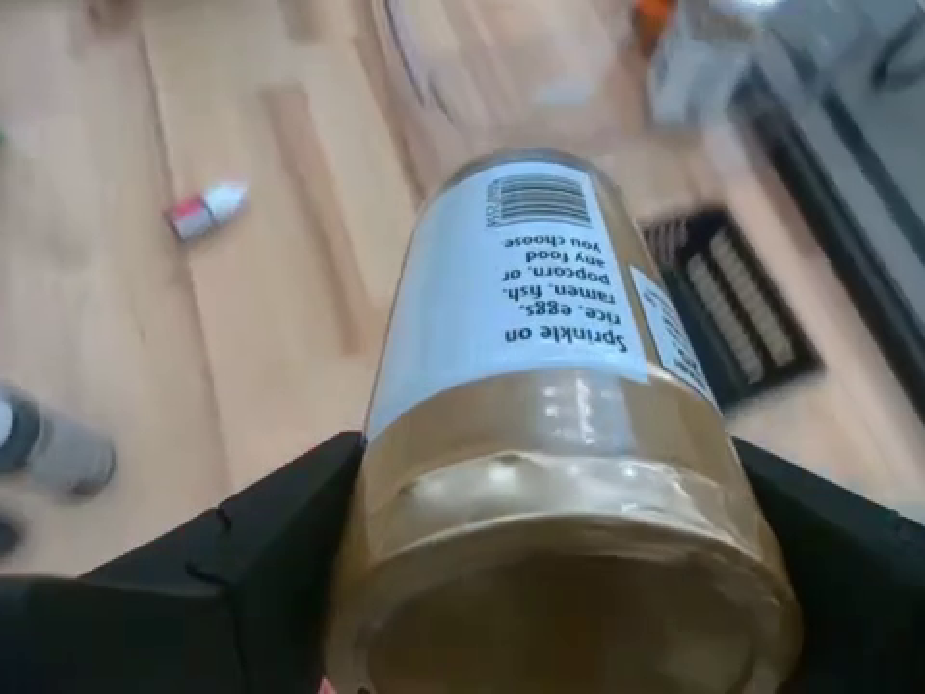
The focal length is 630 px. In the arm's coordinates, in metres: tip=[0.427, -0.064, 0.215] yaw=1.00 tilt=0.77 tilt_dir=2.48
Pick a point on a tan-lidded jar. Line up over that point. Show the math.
Tan-lidded jar: at (559, 567)
Going straight down, the gripper lands at: (549, 456)
Gap right in the image: about -0.007 m
Gap up in the image: about -0.021 m
Image right, in the arm's axes = (cos(yaw), sin(yaw)) = (cos(1.00), sin(1.00)) = (0.540, 0.841)
Image up, in the arm's axes = (-sin(yaw), cos(yaw)) = (-0.841, 0.540)
Move = gap right * image right + gap up * image up = -0.007 * (0.540, 0.841) + (-0.021) * (-0.841, 0.540) = (0.014, -0.017) m
Goal = tip + move = (0.427, -0.064) + (0.014, -0.017) = (0.441, -0.081) m
Distance to move = sqrt(0.014^2 + (-0.017)^2) = 0.022 m
Lined up already (within 0.02 m)? 0.022 >= 0.02, so no
